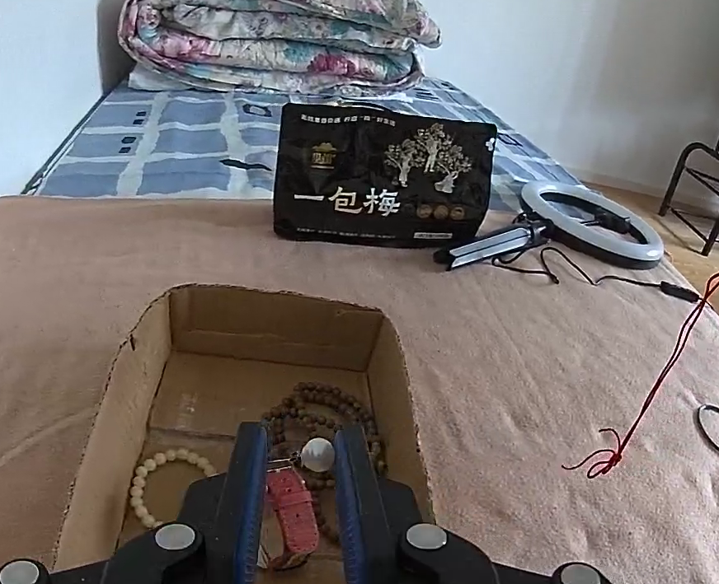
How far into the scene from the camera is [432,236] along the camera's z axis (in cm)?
57.4

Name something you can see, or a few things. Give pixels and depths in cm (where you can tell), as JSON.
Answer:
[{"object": "pearl pin", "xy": [317, 452]}, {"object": "box", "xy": [398, 368], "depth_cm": 32.6}, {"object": "pink watch", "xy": [293, 508], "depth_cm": 22.9}]

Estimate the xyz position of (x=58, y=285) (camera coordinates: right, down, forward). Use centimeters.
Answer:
(-27.4, -0.8, 40.9)

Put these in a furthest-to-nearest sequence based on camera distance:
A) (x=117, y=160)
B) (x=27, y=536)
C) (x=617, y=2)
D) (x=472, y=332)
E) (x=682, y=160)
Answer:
(x=682, y=160)
(x=617, y=2)
(x=117, y=160)
(x=472, y=332)
(x=27, y=536)

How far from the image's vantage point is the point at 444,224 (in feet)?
1.86

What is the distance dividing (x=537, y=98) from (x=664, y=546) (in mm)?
1817

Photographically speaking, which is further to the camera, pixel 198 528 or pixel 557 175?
pixel 557 175

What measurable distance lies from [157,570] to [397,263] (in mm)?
495

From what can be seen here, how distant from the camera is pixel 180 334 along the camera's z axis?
1.201 feet

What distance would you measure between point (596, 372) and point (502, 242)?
0.670 feet

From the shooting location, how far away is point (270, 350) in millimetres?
379

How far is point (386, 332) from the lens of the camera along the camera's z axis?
14.08 inches

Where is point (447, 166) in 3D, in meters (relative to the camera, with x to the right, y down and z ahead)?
(0.097, -0.136, 0.539)

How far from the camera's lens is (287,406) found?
0.34 meters

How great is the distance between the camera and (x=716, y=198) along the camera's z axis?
209.9cm

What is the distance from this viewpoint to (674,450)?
385mm

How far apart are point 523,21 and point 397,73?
79.9 centimetres

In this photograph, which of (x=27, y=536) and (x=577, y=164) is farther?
(x=577, y=164)
